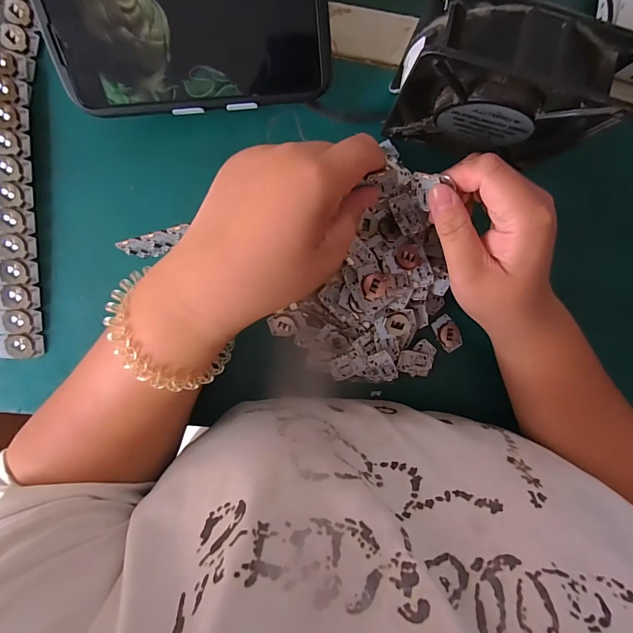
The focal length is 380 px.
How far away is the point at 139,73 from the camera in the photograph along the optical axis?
0.831 feet

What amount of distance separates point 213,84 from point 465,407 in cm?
34.7

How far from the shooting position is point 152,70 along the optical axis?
0.826ft

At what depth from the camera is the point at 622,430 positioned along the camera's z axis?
0.254 meters

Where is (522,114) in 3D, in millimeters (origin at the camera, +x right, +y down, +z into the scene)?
(124, -121, 212)

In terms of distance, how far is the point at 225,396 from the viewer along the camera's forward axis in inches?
15.66

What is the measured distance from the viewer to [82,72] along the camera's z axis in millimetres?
253

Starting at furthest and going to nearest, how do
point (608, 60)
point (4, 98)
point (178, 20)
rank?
point (4, 98) > point (178, 20) > point (608, 60)

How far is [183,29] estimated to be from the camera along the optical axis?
24.0cm

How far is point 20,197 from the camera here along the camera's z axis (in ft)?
0.942

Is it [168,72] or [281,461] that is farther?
[168,72]

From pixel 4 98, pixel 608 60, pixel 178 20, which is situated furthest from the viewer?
pixel 4 98

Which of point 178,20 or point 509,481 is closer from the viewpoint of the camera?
point 509,481

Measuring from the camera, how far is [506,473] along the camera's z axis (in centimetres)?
21.9

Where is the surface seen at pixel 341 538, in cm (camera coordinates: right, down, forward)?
(1.3, 10.3, 18.4)

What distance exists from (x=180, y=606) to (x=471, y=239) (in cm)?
21.8

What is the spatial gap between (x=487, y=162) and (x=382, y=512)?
187 millimetres

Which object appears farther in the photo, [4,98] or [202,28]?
[4,98]

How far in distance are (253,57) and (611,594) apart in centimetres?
35.6

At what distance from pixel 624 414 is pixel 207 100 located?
36.8 centimetres

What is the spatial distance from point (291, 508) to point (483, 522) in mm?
100

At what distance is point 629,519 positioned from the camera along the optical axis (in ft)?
0.673

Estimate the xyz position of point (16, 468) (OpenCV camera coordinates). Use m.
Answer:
(-0.170, 0.086, 0.238)
